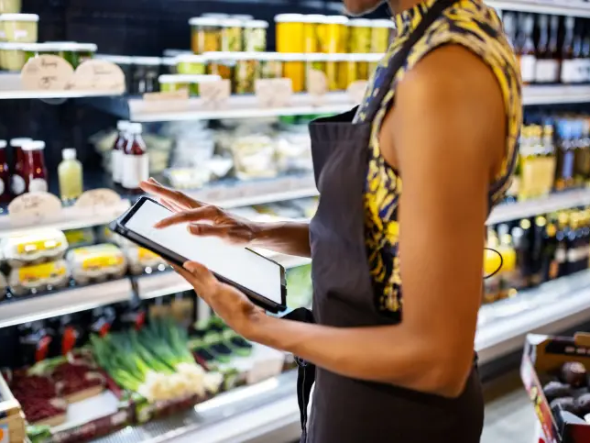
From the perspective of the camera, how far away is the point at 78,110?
2314 mm

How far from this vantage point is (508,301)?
10.9 ft

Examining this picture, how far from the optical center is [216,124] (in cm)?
266

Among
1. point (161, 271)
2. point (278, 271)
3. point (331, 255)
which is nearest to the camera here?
point (331, 255)

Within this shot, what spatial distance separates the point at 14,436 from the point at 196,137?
1.20 meters

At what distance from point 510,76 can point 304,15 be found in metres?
1.86

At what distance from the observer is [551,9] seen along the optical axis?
306 centimetres

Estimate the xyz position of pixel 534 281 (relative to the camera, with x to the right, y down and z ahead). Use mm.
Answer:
(1346, 335, 3502)

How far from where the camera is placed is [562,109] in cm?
402

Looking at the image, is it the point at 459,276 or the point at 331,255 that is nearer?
the point at 459,276

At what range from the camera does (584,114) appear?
3.96m

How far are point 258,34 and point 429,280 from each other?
5.63ft

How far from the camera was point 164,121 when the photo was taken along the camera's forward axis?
2458 mm

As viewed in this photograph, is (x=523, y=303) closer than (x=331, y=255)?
No

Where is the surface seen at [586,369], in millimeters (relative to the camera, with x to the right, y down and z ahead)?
(1062, 537, 2264)

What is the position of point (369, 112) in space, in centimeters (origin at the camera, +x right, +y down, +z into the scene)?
(11, -16, 90)

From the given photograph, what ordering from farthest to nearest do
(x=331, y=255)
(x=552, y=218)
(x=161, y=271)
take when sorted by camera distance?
(x=552, y=218) > (x=161, y=271) > (x=331, y=255)

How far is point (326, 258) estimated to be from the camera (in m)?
1.02

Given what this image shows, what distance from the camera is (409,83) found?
796mm

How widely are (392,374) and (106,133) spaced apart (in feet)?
5.83

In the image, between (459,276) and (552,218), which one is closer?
(459,276)

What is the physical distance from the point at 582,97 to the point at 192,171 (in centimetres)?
227

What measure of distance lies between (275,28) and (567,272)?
7.32ft
